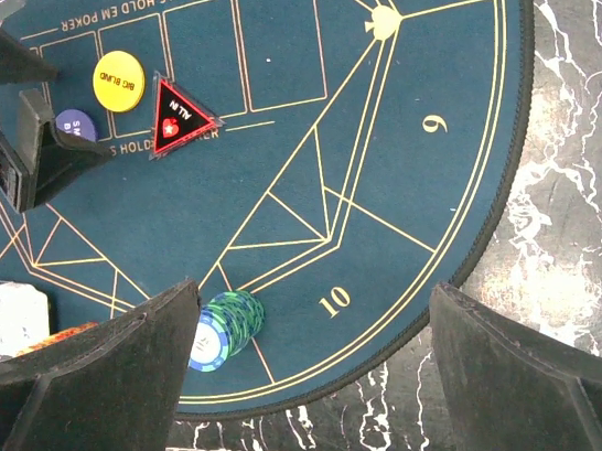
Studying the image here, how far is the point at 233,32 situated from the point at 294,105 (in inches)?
2.92

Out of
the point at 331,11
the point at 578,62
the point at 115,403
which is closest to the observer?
the point at 115,403

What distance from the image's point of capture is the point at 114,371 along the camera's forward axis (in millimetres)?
88

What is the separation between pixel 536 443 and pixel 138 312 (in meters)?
0.094

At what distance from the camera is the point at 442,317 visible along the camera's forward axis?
13.0cm

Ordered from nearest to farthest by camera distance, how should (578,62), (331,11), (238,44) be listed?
1. (578,62)
2. (331,11)
3. (238,44)

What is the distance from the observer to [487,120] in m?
0.281

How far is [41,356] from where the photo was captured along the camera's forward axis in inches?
3.34

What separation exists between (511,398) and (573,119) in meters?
0.251

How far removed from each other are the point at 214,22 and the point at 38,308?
295mm

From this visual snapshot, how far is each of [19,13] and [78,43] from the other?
69 mm

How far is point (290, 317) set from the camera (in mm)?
339

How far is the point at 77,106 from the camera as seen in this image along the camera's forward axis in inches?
14.94

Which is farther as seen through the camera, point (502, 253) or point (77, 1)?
point (77, 1)

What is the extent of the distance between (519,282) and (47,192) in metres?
0.347

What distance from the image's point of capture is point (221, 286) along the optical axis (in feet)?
1.166

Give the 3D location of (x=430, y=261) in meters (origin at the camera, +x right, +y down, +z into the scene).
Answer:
(0.092, 0.026, 0.302)

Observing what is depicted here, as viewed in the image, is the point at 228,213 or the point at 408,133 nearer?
the point at 408,133

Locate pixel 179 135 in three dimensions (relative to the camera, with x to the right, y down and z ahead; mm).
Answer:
(-96, -71, 344)

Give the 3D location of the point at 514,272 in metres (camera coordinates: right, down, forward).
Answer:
(0.147, 0.033, 0.290)

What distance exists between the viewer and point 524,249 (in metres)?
0.287

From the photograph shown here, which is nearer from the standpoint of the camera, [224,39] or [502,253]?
[502,253]

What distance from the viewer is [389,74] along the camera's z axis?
297 mm
